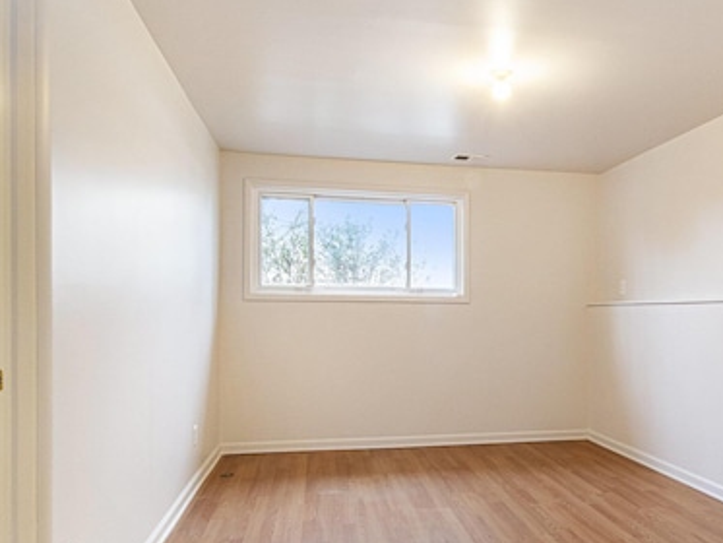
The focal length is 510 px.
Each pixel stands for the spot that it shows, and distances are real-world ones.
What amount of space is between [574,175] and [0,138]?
13.4 ft

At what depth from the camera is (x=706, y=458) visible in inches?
113

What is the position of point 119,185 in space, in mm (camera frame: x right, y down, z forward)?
(-882, -309, 2071)

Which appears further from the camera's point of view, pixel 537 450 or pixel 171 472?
pixel 537 450

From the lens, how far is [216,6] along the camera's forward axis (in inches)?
88.4

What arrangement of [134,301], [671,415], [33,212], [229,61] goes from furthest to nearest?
[671,415], [229,61], [134,301], [33,212]

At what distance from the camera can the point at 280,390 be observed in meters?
4.09

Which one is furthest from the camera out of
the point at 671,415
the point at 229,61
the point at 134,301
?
the point at 671,415

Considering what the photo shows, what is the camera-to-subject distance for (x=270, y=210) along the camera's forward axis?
4320 mm

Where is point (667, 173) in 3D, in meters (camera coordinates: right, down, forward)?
(2.20, -0.70, 3.45)

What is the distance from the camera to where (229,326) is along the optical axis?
4.12 m

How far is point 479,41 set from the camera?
2.35 meters

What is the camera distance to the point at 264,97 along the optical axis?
3.12 metres

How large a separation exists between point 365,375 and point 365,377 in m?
0.02

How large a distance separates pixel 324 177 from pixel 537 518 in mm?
2950

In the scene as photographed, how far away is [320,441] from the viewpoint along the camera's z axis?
4073 mm

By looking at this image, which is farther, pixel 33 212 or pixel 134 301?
pixel 134 301

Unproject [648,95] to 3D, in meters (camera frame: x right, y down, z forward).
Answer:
(1.64, -0.99, 2.78)

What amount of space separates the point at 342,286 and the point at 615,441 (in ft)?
8.48

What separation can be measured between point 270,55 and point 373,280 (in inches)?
82.6

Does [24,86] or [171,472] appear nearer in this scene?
[24,86]

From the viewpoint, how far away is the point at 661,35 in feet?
7.18

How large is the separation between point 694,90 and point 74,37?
2.86 metres
